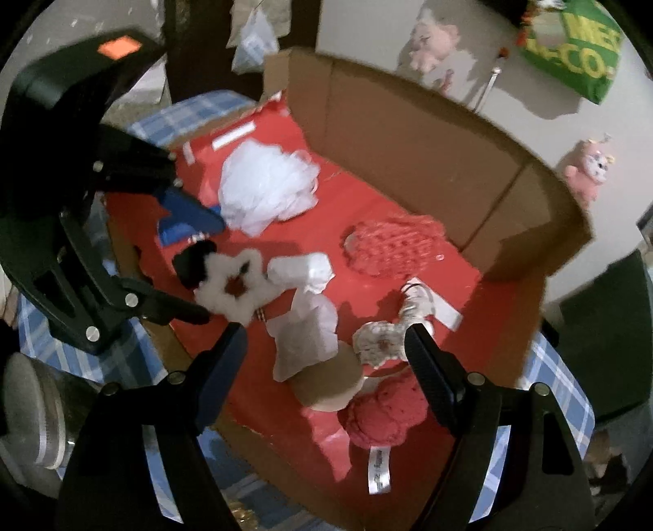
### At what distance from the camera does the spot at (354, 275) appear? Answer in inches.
8.7 in

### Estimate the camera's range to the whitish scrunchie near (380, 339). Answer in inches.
6.8 in

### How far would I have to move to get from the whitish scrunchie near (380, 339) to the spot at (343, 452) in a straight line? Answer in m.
0.090 m

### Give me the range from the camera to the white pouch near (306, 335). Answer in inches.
6.3 in

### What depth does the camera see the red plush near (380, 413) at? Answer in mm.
137 mm

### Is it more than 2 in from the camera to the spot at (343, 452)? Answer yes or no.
yes

